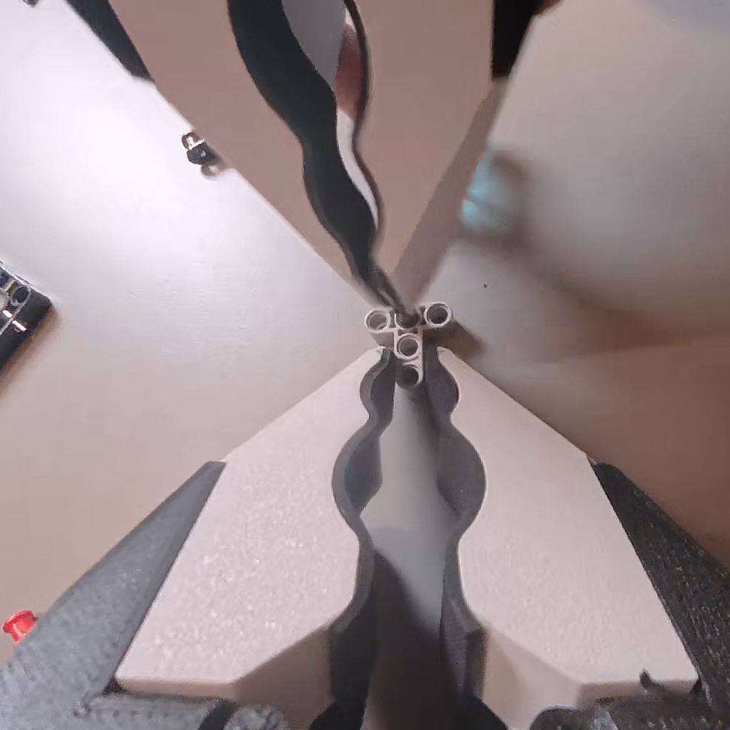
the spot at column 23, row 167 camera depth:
233 mm.
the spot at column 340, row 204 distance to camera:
123 mm.
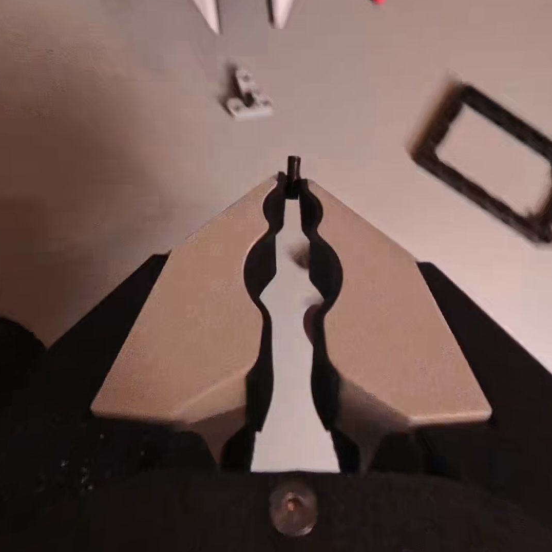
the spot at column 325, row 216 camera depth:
109 mm.
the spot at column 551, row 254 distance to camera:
228 mm.
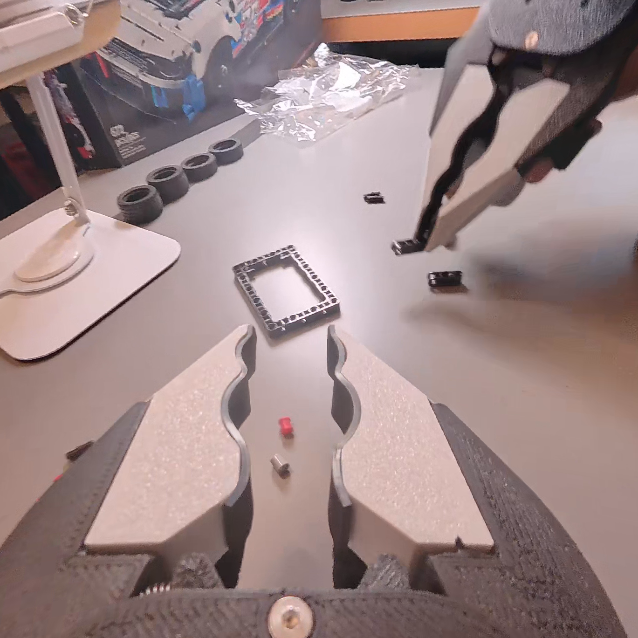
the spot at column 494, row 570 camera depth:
57 mm.
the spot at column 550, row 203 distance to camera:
344 mm.
